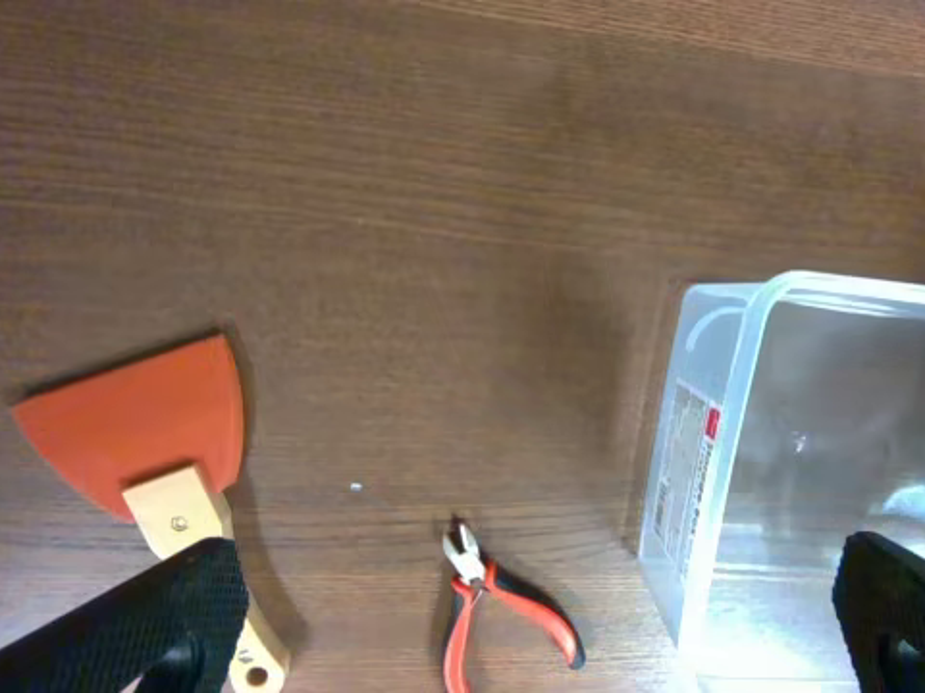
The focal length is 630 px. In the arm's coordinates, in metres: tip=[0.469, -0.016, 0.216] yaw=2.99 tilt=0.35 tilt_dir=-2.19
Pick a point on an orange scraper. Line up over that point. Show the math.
Orange scraper: pixel (133, 430)
Where the gripper would land: (469, 351)
Offset right in the picture ≈ -0.158 m
Offset up in the picture ≈ -0.034 m
Picture right, in the arm's axes = (cos(yaw), sin(yaw)) = (cos(2.99), sin(2.99)) = (-0.989, 0.151)
Picture up, in the arm's axes = (-sin(yaw), cos(yaw)) = (-0.151, -0.989)
Move = offset right × picture right + offset up × picture up = -0.158 × (-0.989, 0.151) + (-0.034) × (-0.151, -0.989) = (0.161, 0.010) m
New position = tip + move = (0.469, -0.016) + (0.161, 0.010) = (0.630, -0.006) m
Length of the move = √(0.161² + 0.010²) = 0.161 m
Lined up to begin with (within 0.02 m)? 0.161 ≥ 0.02, so no
